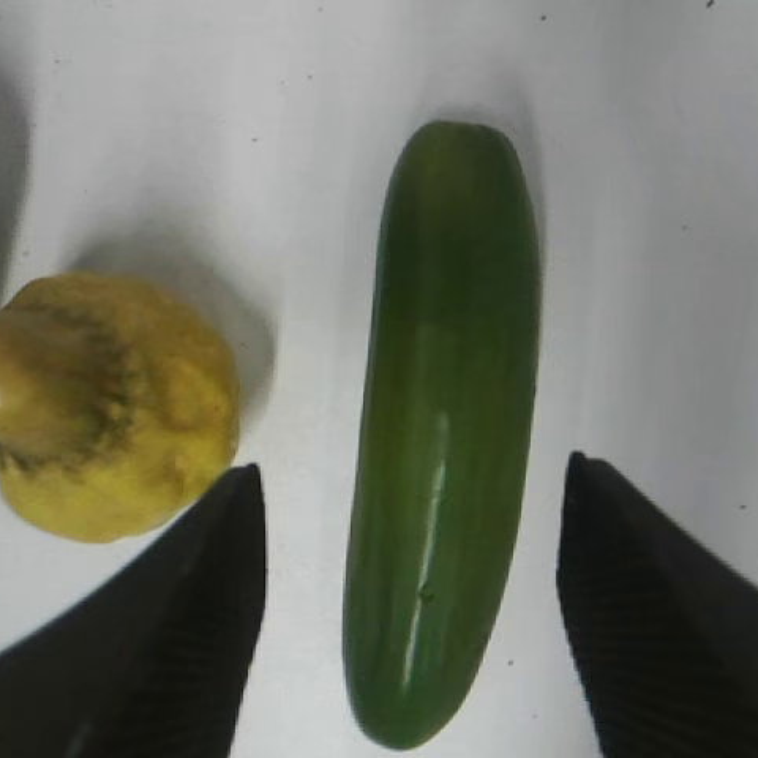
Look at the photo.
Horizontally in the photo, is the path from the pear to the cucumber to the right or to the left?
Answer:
right
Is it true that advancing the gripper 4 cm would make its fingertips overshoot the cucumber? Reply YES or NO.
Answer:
NO
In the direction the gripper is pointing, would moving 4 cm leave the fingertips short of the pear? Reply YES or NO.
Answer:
YES
